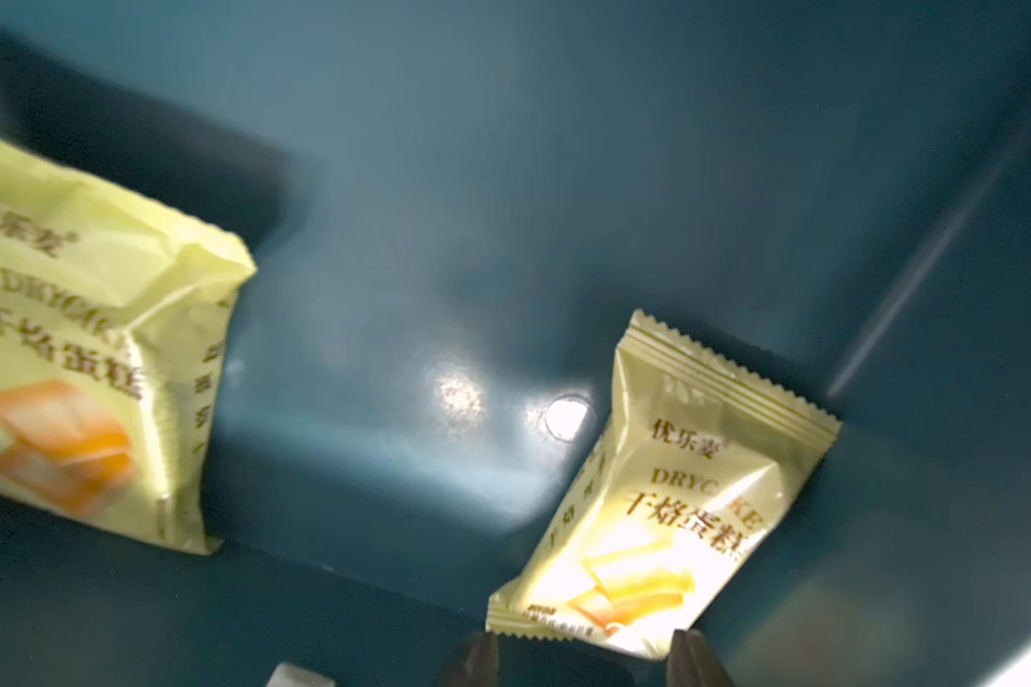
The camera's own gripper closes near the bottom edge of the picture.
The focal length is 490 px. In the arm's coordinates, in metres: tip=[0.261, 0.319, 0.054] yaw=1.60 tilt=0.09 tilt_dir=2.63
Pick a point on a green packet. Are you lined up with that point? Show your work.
Green packet: at (711, 446)
Going straight down, the gripper lands at: (584, 580)
Gap right in the image ~ 0.026 m
Gap up in the image ~ 0.033 m
Image right, in the arm's axes = (cos(yaw), sin(yaw)) = (cos(1.60), sin(1.60)) = (-0.029, 1.000)
Image up, in the arm's axes = (-sin(yaw), cos(yaw)) = (-1.000, -0.029)
Move = gap right * image right + gap up * image up = 0.026 * (-0.029, 1.000) + 0.033 * (-1.000, -0.029) = (-0.034, 0.025) m
Target = tip + move = (0.261, 0.319) + (-0.034, 0.025) = (0.227, 0.344) m
Distance to move = sqrt((-0.034)**2 + 0.025**2) = 0.042 m
Lined up (within 0.02 m)? 0.042 >= 0.02, so no
